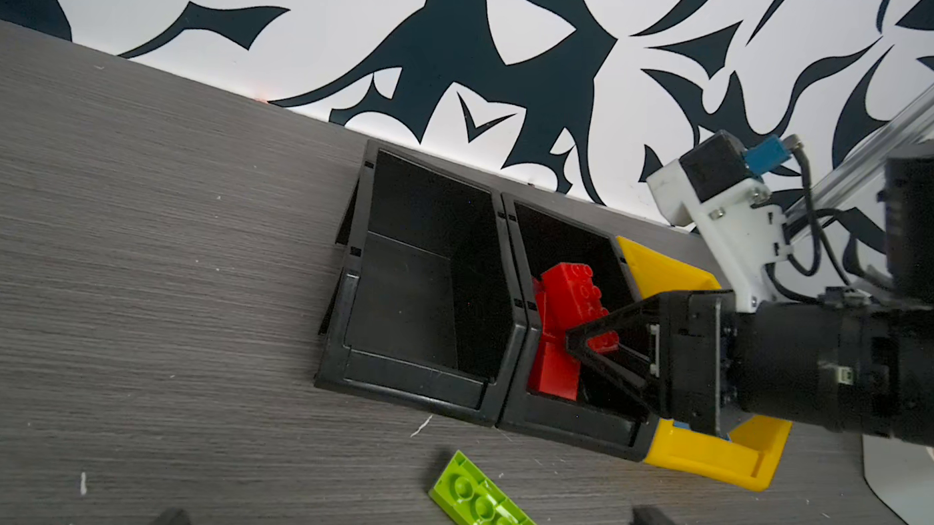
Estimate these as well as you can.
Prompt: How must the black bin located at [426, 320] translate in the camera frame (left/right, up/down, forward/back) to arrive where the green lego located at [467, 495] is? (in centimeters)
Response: right: 2.0, then down: 9.4, then back: 9.1

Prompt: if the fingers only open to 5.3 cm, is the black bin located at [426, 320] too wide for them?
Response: Yes.

